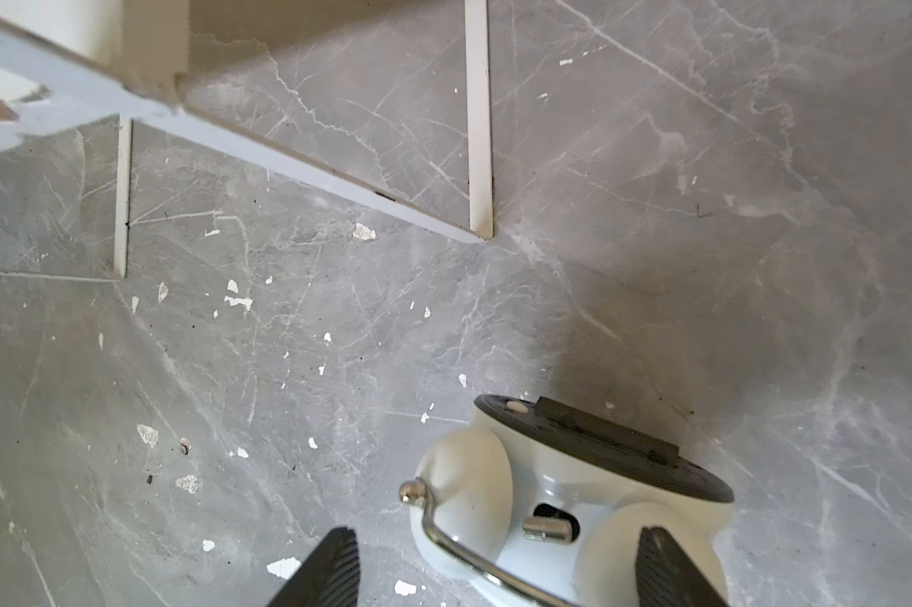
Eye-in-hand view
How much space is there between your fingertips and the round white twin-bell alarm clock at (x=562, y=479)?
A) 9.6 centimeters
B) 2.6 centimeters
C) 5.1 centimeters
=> B
